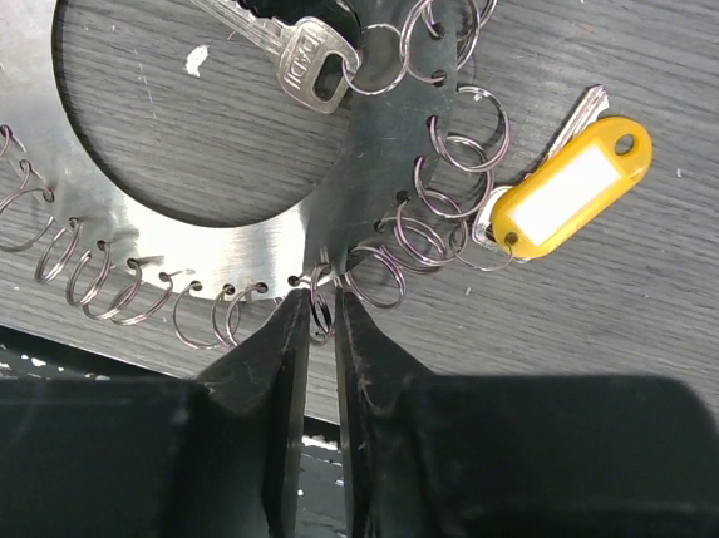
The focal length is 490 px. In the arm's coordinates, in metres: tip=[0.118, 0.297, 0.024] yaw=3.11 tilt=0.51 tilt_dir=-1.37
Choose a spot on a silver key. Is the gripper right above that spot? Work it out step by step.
Silver key: pixel (300, 48)
Going straight down, the gripper lands at: (325, 288)
Offset right in the image ≈ -0.005 m
Offset up in the image ≈ 0.071 m
Image right, in the arm's axes = (cos(yaw), sin(yaw)) = (cos(3.11), sin(3.11)) = (-1.000, 0.032)
Image up, in the arm's axes = (-sin(yaw), cos(yaw)) = (-0.032, -1.000)
Move = offset right * image right + offset up * image up = -0.005 * (-1.000, 0.032) + 0.071 * (-0.032, -1.000) = (0.003, -0.071) m
Target = tip + move = (0.118, 0.297) + (0.003, -0.071) = (0.121, 0.226) m
Distance to move = sqrt(0.003^2 + (-0.071)^2) = 0.071 m
Lined up (within 0.02 m)? 0.071 >= 0.02, so no
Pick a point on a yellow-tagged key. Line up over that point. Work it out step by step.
Yellow-tagged key: pixel (609, 156)
Going straight down, the gripper lands at: (325, 288)
Offset right in the image ≈ 0.079 m
Offset up in the image ≈ 0.045 m
Image right, in the arm's axes = (cos(yaw), sin(yaw)) = (cos(3.11), sin(3.11)) = (-1.000, 0.032)
Image up, in the arm's axes = (-sin(yaw), cos(yaw)) = (-0.032, -1.000)
Move = offset right * image right + offset up * image up = 0.079 * (-1.000, 0.032) + 0.045 * (-0.032, -1.000) = (-0.080, -0.042) m
Target = tip + move = (0.118, 0.297) + (-0.080, -0.042) = (0.038, 0.255) m
Distance to move = sqrt((-0.080)^2 + (-0.042)^2) = 0.090 m
Lined up to begin with (within 0.02 m)? 0.090 >= 0.02, so no
